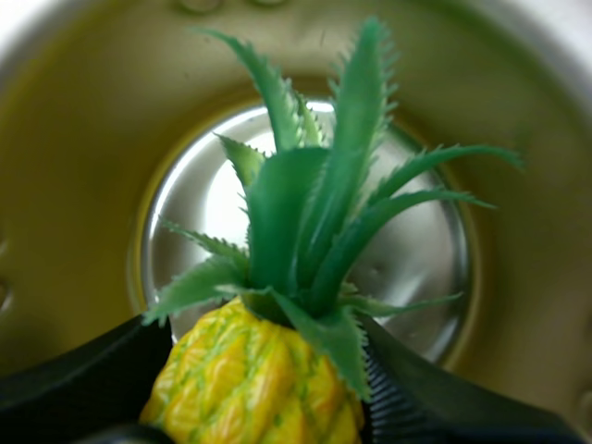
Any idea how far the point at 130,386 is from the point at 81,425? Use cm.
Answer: My estimate is 1.7 centimetres.
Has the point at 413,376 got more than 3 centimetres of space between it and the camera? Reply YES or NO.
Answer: YES
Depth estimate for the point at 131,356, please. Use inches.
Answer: Somewhere near 3.6 inches.
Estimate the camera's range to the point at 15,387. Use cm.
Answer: Depth: 6.5 centimetres.
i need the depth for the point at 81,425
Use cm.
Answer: Close to 7.3 centimetres.
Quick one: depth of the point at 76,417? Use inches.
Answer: Depth: 2.8 inches.
